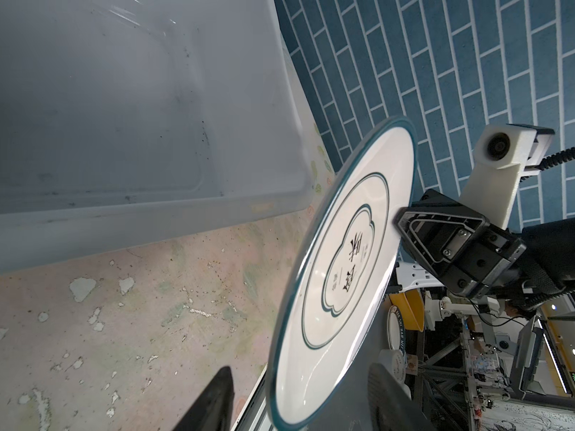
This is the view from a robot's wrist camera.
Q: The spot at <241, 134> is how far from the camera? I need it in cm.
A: Maybe 35.4 centimeters.
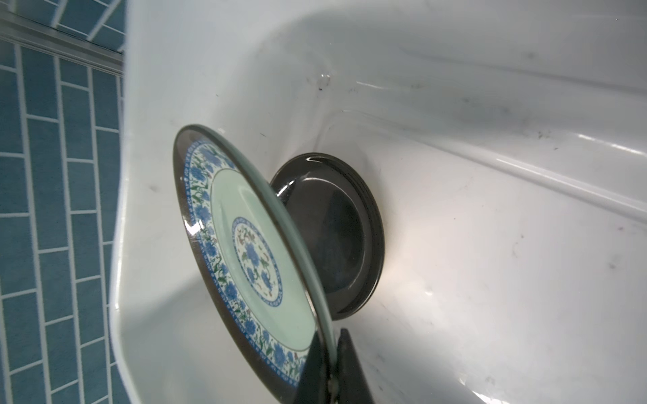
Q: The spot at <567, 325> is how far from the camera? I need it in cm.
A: Maybe 14.0 centimeters.
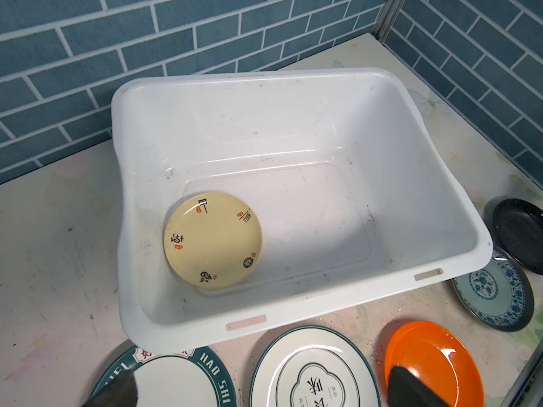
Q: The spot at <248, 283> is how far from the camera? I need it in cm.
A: Maybe 38.2 centimeters.
